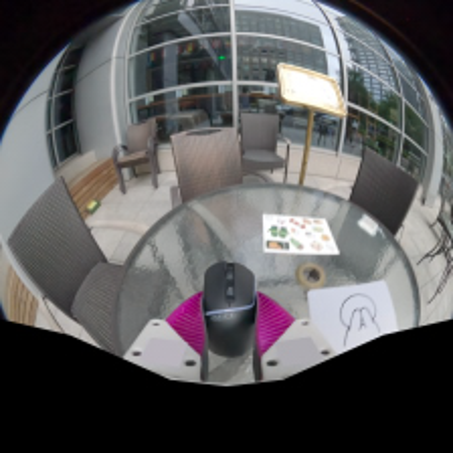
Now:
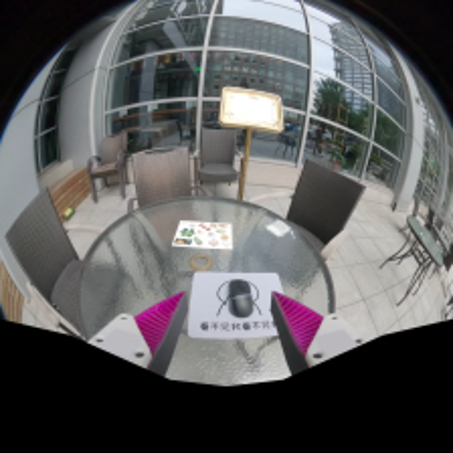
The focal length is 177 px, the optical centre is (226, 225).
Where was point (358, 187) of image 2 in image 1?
[413, 180]
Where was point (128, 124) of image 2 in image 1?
[154, 112]
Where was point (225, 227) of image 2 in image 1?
[320, 224]
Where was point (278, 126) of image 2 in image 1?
[340, 109]
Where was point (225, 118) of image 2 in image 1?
[287, 95]
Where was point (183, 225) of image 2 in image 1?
[268, 221]
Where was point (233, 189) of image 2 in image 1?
[276, 177]
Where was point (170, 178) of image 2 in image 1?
[218, 164]
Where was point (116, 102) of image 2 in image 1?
[139, 89]
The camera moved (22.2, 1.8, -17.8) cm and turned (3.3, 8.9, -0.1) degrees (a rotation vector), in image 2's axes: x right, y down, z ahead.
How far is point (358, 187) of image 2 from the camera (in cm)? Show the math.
In image 1: (413, 180)
Lens distortion: too large to triangulate
Depth ≈ 92.8 cm
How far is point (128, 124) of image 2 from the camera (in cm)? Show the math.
In image 1: (154, 112)
Lens distortion: too large to triangulate
Depth ≈ 252.2 cm
